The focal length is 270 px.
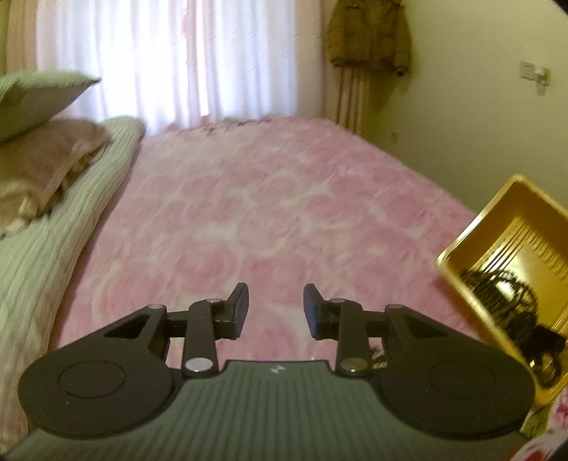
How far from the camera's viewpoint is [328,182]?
0.63 metres

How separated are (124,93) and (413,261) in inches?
71.16

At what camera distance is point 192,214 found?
51.0cm

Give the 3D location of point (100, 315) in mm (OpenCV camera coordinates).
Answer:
(-238, 122, 282)

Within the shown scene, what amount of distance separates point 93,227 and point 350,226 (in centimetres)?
49.1

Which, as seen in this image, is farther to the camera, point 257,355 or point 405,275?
point 405,275

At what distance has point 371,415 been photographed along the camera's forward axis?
42 millimetres

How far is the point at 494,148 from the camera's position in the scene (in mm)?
1009

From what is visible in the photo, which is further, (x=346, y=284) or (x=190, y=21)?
(x=190, y=21)

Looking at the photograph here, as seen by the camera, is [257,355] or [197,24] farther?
[197,24]

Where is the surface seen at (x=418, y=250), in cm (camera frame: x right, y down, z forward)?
(23.1, 4.4, 39.2)

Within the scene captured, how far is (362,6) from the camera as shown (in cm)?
127.0

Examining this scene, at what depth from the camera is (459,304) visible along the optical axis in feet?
0.95

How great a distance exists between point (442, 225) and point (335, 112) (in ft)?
5.31

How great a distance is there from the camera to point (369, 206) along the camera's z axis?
51.7cm

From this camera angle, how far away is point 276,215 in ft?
1.65

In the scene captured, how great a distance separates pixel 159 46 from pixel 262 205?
1.47 m

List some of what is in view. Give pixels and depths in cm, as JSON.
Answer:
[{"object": "tray", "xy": [465, 241], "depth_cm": 29.8}, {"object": "green ribbed quilt", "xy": [53, 248], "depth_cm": 28.5}]
